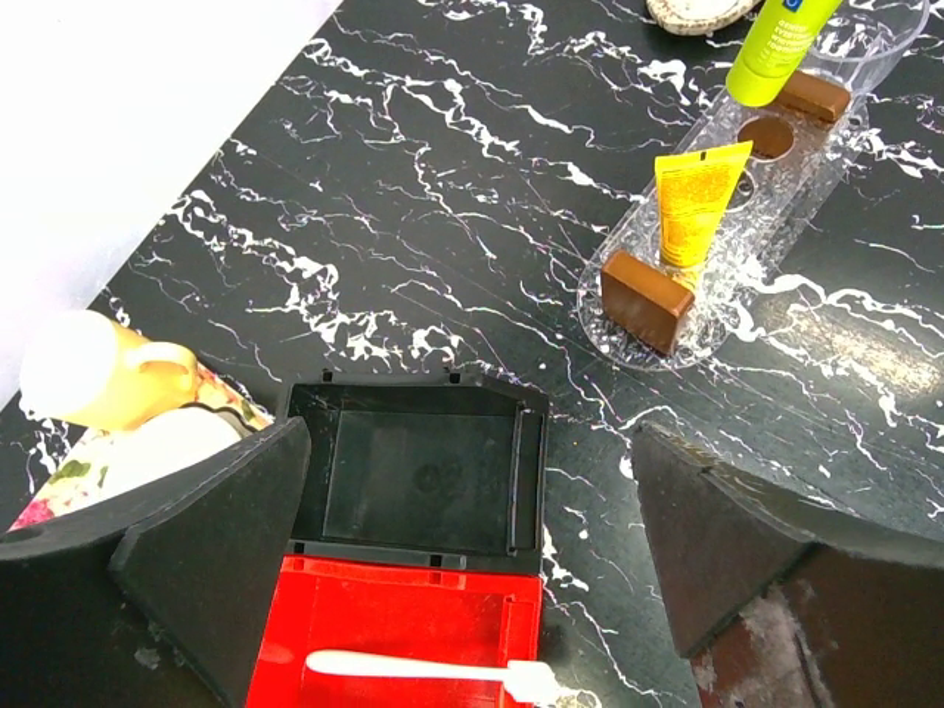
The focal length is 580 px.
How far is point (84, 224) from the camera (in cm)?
52.2
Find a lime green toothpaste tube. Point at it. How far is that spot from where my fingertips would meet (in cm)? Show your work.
Where the fingertips would meet: pixel (466, 434), depth ~ 14.9 cm
Lime green toothpaste tube: pixel (788, 25), depth ~ 26.1 cm
Forward = object depth - fingertip depth = 26.1 - 14.9 = 11.2 cm
Right of the fingertips ~ 14.6 cm
Down from the fingertips ~ -17.3 cm
Straight-line distance = sqrt(forward**2 + right**2 + down**2) = sqrt(11.2**2 + 14.6**2 + (-17.3)**2) = 25.3 cm
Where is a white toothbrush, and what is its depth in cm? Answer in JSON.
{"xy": [528, 682], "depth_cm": 33.0}
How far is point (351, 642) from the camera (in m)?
0.41
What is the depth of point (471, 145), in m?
0.52
